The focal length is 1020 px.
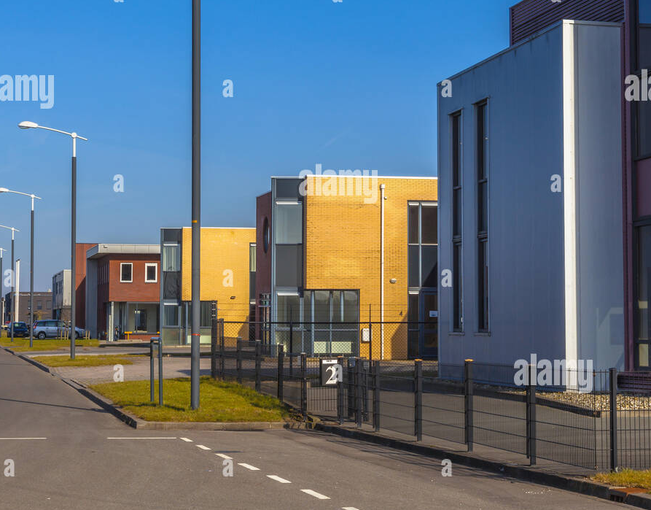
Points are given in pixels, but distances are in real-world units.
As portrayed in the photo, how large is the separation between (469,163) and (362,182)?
17445 mm

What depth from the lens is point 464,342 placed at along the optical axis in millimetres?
27339

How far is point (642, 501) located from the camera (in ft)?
33.8

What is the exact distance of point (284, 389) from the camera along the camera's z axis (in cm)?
2461

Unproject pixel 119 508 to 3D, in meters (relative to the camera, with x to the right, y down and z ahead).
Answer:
(-1.94, 2.38, 9.73)

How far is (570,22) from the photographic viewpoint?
22805 millimetres

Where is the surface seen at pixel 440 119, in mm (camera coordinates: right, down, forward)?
(3345, -3936, 29510)

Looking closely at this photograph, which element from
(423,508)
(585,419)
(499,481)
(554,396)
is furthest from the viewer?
(554,396)

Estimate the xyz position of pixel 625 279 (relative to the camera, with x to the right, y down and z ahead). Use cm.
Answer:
(669, 55, 2270)

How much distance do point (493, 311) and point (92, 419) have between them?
34.5 ft

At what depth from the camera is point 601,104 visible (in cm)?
2310

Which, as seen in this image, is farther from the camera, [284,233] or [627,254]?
[284,233]

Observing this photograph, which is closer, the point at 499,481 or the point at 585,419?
the point at 499,481

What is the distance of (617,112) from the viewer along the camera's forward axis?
23129 mm

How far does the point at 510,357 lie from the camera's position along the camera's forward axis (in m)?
24.7

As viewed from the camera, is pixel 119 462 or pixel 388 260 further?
pixel 388 260

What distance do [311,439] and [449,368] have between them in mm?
10899

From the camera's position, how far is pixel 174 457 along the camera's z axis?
14105mm

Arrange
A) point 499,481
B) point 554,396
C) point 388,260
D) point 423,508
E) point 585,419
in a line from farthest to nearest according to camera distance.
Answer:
point 388,260
point 554,396
point 585,419
point 499,481
point 423,508

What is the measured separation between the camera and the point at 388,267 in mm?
45424

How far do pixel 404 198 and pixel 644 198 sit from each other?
23.3 meters

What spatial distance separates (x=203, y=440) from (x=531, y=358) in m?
8.63

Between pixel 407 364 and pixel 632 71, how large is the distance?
15099mm
